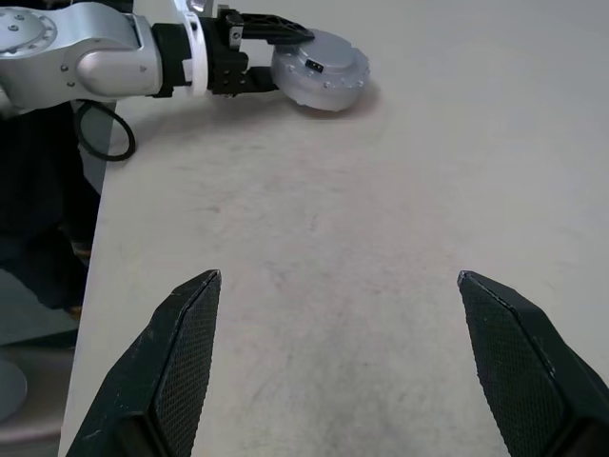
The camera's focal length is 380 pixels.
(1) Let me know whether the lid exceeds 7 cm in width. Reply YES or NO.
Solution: YES
